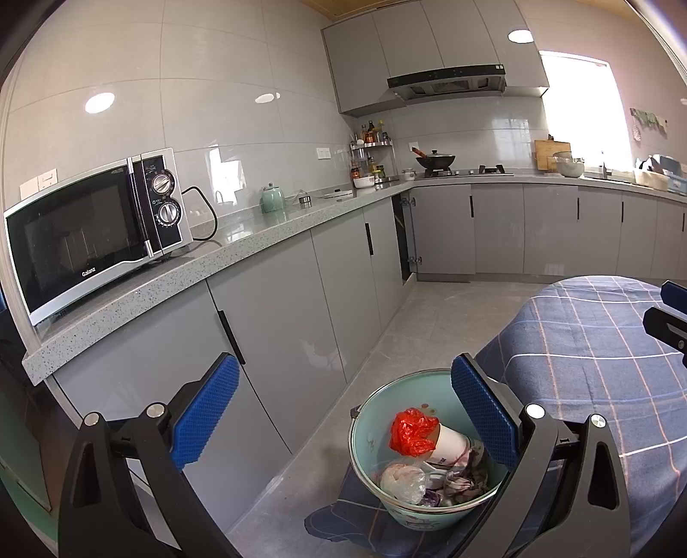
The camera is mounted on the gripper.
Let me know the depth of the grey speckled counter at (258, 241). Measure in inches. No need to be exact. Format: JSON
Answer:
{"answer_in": 24}
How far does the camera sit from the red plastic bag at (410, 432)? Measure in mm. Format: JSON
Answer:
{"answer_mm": 332}
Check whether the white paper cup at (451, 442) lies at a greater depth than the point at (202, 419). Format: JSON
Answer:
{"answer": true}
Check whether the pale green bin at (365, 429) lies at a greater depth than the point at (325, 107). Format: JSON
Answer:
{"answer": false}
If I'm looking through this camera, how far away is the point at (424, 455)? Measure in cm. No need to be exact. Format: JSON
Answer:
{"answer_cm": 31}
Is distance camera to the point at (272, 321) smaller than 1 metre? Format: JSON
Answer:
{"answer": true}
